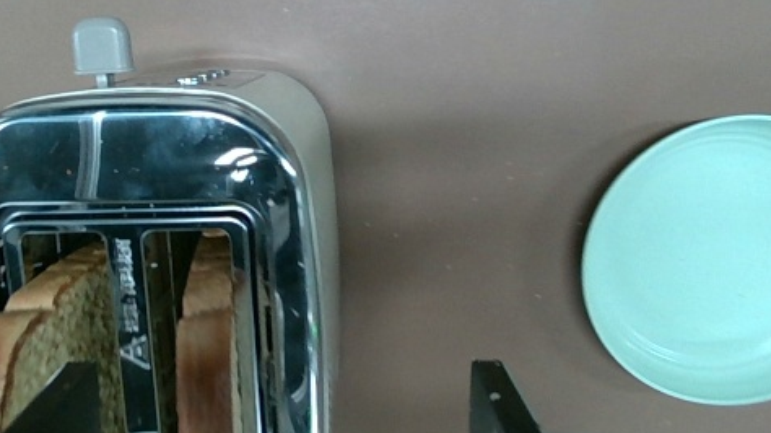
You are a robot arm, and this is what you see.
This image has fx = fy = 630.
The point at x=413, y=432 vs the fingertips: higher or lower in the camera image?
In the camera image, the point at x=413, y=432 appears lower than the fingertips.

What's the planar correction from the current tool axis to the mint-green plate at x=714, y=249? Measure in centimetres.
It's 27.4 cm right and 3.8 cm down.

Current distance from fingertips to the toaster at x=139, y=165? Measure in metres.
Something like 0.117 m.

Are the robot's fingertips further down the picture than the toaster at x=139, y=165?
Yes.

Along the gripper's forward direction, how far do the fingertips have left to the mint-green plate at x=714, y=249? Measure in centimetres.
The mint-green plate at x=714, y=249: 26.0 cm.

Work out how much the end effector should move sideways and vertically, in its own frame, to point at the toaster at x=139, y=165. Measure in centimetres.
It's 6.4 cm left and 4.3 cm up in the gripper's frame.

